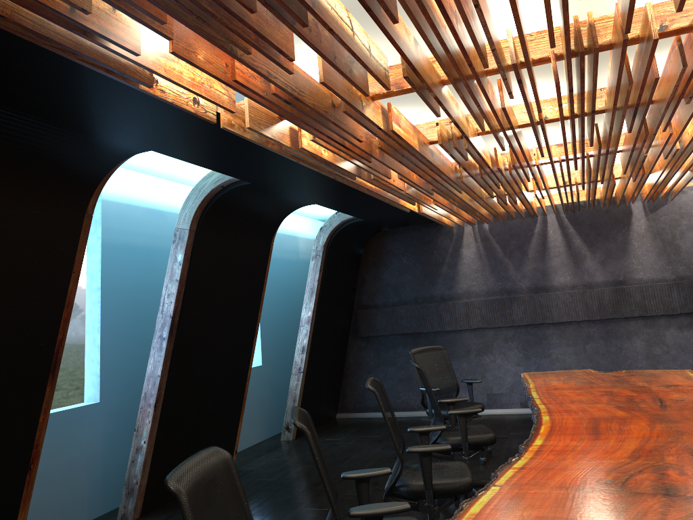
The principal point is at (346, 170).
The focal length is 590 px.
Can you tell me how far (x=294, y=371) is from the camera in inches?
344

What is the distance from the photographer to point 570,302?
9.03m

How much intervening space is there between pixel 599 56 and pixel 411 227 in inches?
226

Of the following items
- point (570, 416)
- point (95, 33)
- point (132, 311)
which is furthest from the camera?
point (132, 311)

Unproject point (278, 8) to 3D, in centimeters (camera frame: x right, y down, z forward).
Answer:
(-28, -66, 241)

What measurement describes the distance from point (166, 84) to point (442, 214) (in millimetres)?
5657

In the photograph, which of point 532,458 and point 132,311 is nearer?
point 532,458

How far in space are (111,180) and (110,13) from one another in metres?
4.53

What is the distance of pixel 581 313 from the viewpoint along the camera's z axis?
352 inches

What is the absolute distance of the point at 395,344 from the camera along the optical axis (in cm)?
991

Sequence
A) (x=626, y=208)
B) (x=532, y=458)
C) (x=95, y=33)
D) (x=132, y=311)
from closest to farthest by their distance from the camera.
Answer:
(x=95, y=33), (x=532, y=458), (x=132, y=311), (x=626, y=208)

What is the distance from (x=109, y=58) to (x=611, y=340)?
836cm

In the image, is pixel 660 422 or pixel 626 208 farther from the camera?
pixel 626 208

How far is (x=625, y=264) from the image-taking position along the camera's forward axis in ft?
29.1

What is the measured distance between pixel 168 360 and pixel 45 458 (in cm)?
130

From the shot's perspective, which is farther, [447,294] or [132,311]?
[447,294]

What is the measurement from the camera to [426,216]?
828 centimetres

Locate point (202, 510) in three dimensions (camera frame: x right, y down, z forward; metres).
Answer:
(-0.51, 1.19, 2.08)

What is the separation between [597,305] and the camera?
29.2 ft

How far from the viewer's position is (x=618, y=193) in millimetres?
8268

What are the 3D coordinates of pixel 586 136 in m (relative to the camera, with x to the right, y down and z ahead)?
(2.95, -0.42, 7.30)

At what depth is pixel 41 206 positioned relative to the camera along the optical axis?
4.26 m

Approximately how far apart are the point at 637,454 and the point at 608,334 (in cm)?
602
